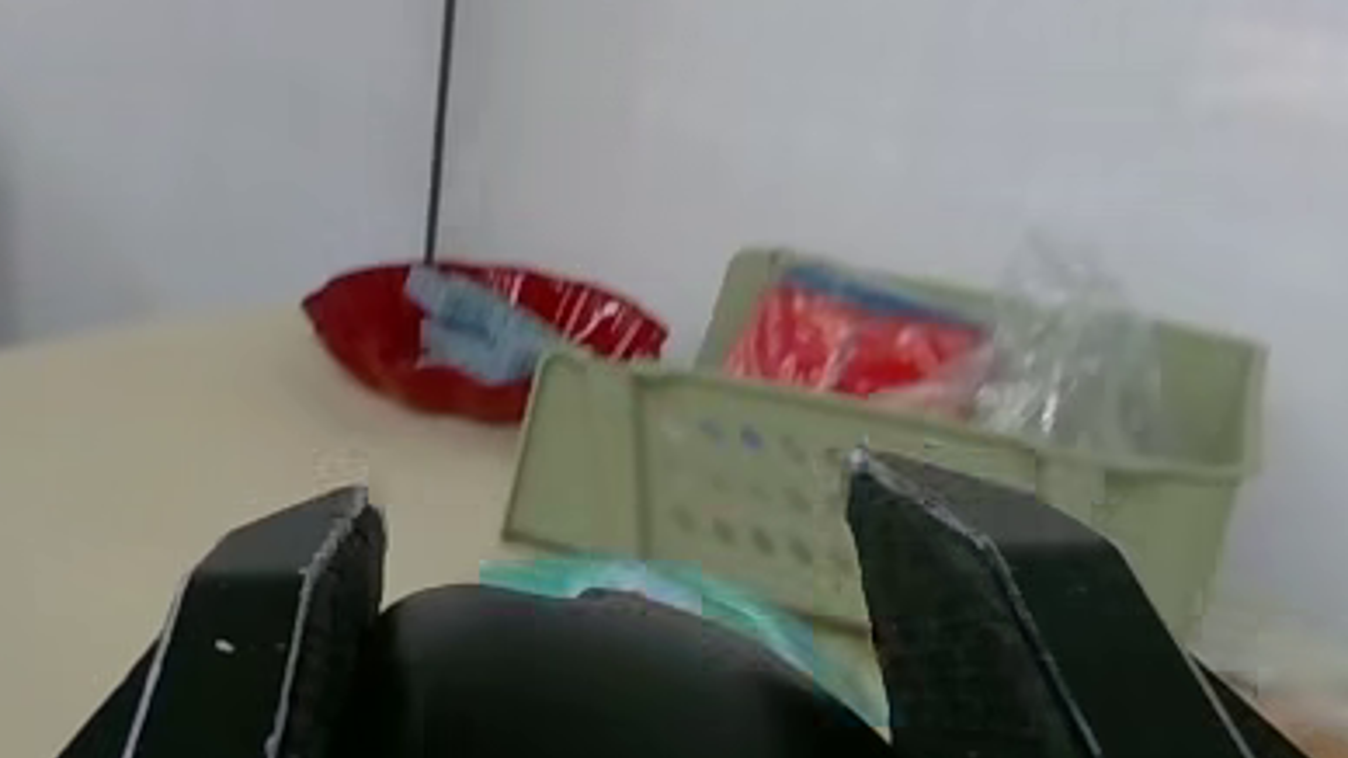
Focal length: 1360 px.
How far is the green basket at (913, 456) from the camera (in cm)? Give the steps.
Real span ≈ 28.3 cm
Edge pixels: (538, 386), (1227, 516)
Span in the image = √((1227 − 538)² + (516 − 386)²) = 701 px
Depth = focal length × real span / span in the image = 1360 × 28.3 / 701 = 54.9 cm
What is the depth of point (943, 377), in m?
0.66
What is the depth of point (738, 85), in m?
0.90
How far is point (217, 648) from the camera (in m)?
0.07
